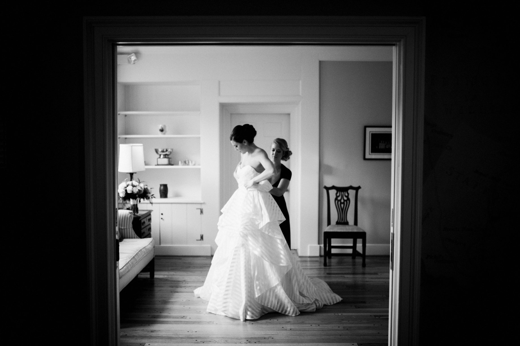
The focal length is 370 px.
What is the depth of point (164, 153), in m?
5.445
